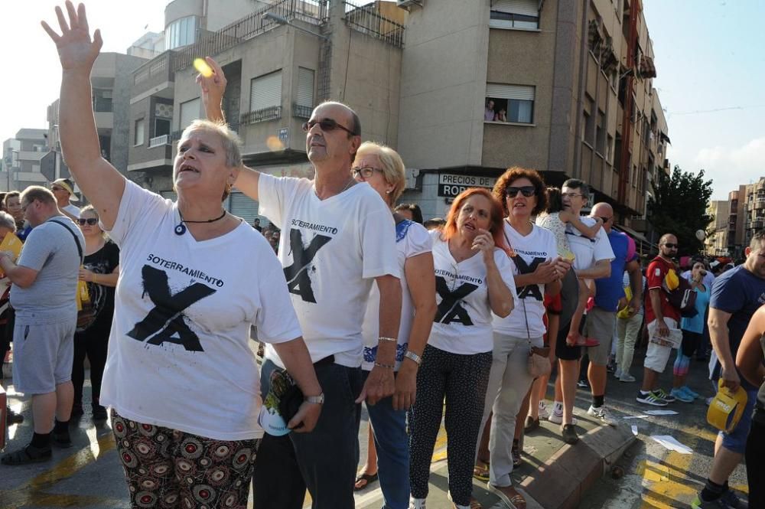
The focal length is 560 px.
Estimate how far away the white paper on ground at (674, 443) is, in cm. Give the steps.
Opposite edges: (650, 436), (691, 454)
Actual size ≈ 41.4 cm
Apparent size = √((691 − 650)² + (454 − 436)²) = 45 px
Depth = focal length × actual size ÷ apparent size = 560 × 41.4 ÷ 45 = 515.2 cm
